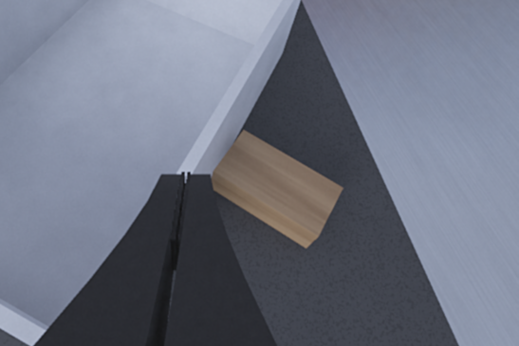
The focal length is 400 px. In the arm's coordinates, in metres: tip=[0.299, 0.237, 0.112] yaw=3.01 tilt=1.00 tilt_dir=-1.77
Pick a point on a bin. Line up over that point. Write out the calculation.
Bin: pixel (79, 100)
Spot straight below the gripper: (177, 282)
Error right in the picture ≈ -0.082 m
Error up in the picture ≈ 0.133 m
Picture right, in the arm's axes = (cos(yaw), sin(yaw)) = (cos(3.01), sin(3.01)) = (-0.991, 0.131)
Picture up, in the arm's axes = (-sin(yaw), cos(yaw)) = (-0.131, -0.991)
Move = error right · picture right + error up · picture up = -0.082 · (-0.991, 0.131) + 0.133 · (-0.131, -0.991) = (0.064, -0.143) m
Goal = tip + move = (0.299, 0.237) + (0.064, -0.143) = (0.363, 0.094) m
Distance to move = √(0.064² + (-0.143)²) = 0.157 m
Lined up to begin with (within 0.02 m)? 0.157 ≥ 0.02, so no
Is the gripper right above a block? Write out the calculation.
Block: pixel (275, 188)
Spot straight below the gripper: (177, 282)
Error right in the picture ≈ 0.060 m
Error up in the picture ≈ 0.055 m
Picture right, in the arm's axes = (cos(yaw), sin(yaw)) = (cos(3.01), sin(3.01)) = (-0.991, 0.131)
Picture up, in the arm's axes = (-sin(yaw), cos(yaw)) = (-0.131, -0.991)
Move = error right · picture right + error up · picture up = 0.060 · (-0.991, 0.131) + 0.055 · (-0.131, -0.991) = (-0.067, -0.047) m
Goal = tip + move = (0.299, 0.237) + (-0.067, -0.047) = (0.232, 0.190) m
Distance to move = √((-0.067)² + (-0.047)²) = 0.082 m
Lined up (within 0.02 m)? 0.082 ≥ 0.02, so no
